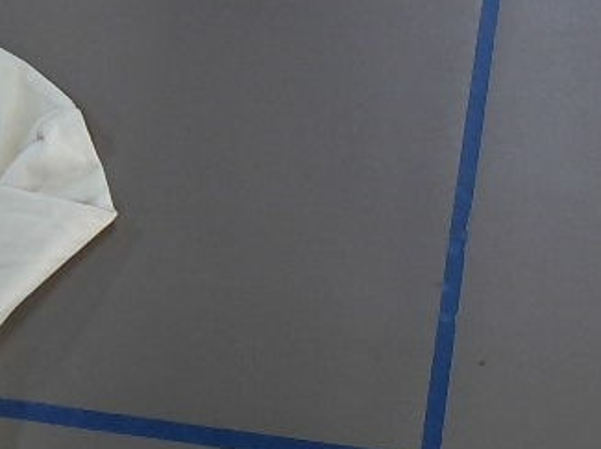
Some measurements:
[request] How far into the scene is point column 82, row 72, counting from the camera? (Unit: cm) A rough figure will do. Answer in a sentence.
[reply] The photo places point column 82, row 72 at a depth of 51 cm.
[request] How distant is point column 211, row 305 from point column 176, row 4? (Unit: cm) A rough figure will do. Answer in a sentence.
[reply] The actual distance between point column 176, row 4 and point column 211, row 305 is close to 18 cm.
[request] Is point column 540, row 379 nearer than 20 cm to the camera or not? Answer yes or no.
[reply] no
